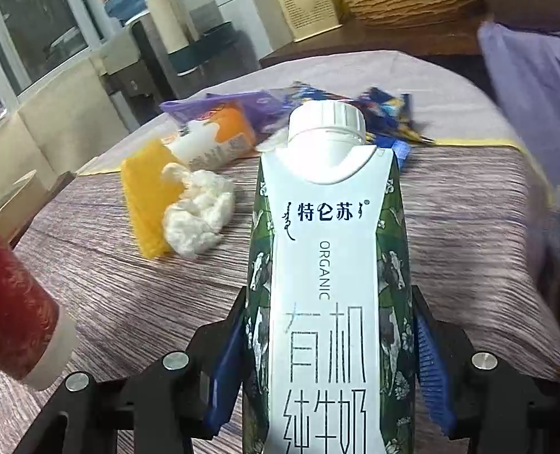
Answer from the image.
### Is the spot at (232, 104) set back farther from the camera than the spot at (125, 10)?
No.

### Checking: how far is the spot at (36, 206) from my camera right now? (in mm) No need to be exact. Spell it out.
Seven hundred twenty-one millimetres.

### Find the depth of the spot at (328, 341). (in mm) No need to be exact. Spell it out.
Eighty-eight millimetres.

